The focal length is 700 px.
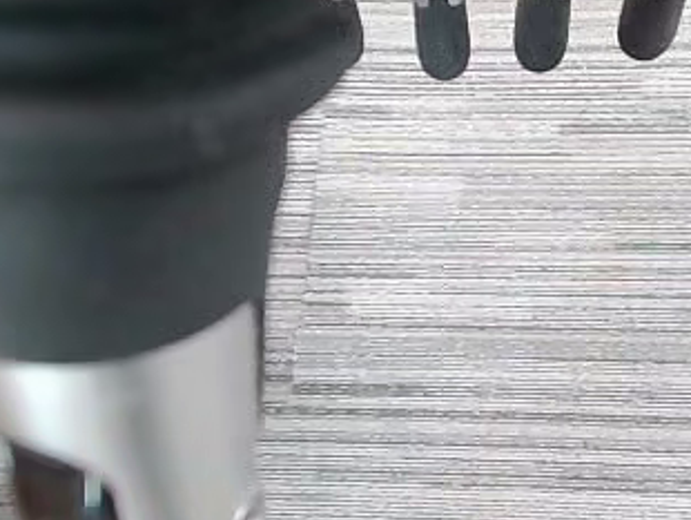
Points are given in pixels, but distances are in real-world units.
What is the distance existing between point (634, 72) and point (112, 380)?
1.965 feet

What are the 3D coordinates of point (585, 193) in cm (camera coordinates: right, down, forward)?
(19.4, -5.4, 55.4)

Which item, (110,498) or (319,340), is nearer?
(110,498)

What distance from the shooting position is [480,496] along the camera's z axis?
0.499 metres

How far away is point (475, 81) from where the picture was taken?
1.967 feet

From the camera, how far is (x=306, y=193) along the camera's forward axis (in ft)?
1.957

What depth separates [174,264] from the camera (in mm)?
66

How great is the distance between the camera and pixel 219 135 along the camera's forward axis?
0.062 metres

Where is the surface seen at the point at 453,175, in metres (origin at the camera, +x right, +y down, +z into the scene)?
(0.090, -0.071, 0.577)

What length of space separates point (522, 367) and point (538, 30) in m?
0.372

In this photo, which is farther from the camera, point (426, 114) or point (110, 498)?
point (426, 114)

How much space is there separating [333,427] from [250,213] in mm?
480

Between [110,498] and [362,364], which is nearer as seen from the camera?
[110,498]

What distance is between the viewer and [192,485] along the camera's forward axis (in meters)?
0.081

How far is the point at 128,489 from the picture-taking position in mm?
78

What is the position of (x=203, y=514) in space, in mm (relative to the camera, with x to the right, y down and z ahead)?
(-16, 30, 85)

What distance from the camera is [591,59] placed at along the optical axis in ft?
1.929

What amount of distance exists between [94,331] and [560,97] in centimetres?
57.4

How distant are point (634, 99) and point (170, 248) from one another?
1.913 ft

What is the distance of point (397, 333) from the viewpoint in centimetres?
54.5
